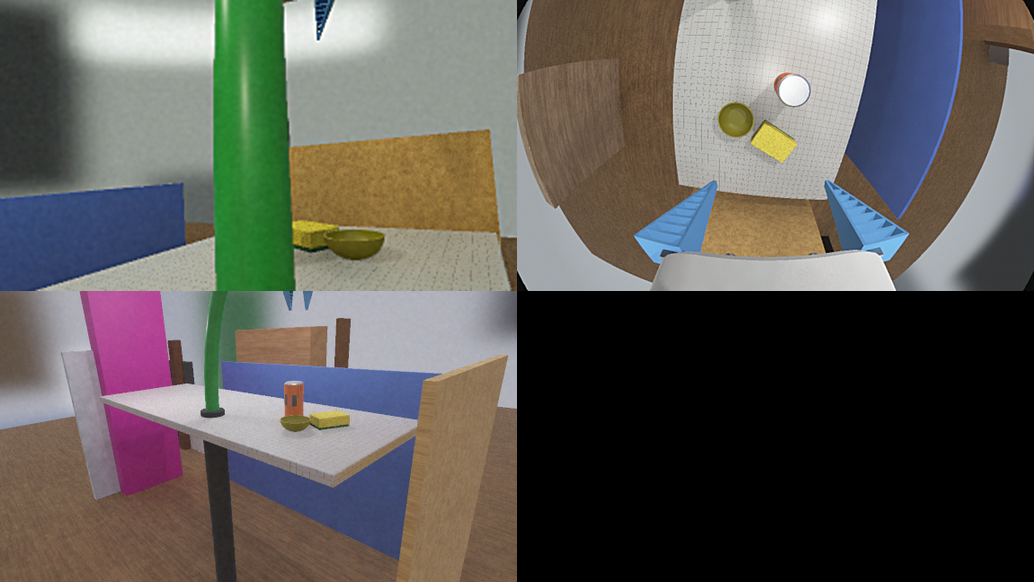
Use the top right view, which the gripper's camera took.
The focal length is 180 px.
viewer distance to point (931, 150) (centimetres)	44
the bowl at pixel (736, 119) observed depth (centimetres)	46
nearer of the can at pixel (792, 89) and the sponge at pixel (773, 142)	can
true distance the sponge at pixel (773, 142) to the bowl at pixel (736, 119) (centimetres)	11
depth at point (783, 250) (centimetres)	55
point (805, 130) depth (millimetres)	495
